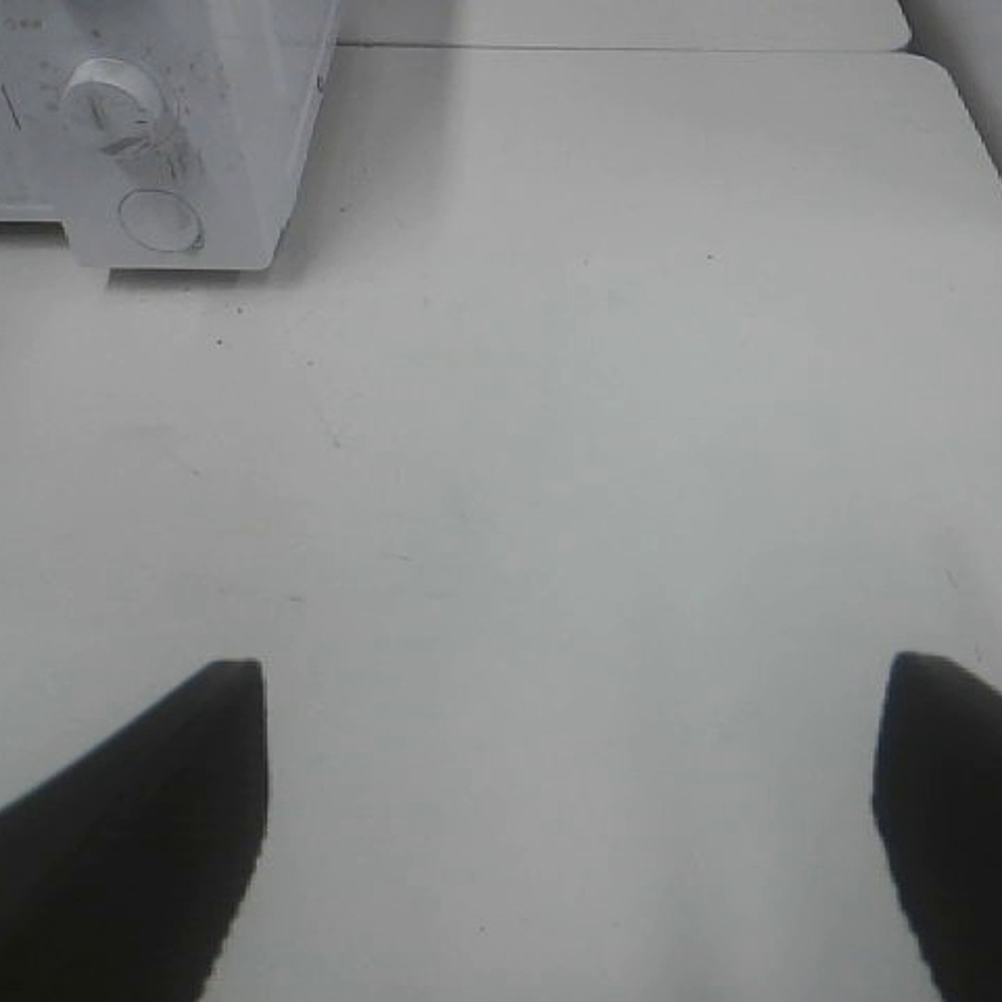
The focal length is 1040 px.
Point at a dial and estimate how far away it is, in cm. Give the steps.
Location: (117, 113)
Opposite edges: (97, 149), (138, 67)
Apparent size = sqrt((138 - 97)^2 + (149 - 67)^2) = 92 px
Physical size ≈ 3.9 cm
Distance = focal length * physical size / apparent size = 1040 * 3.9 / 92 = 44.1 cm
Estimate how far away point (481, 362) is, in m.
0.50
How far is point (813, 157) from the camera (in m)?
0.62
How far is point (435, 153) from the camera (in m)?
0.61
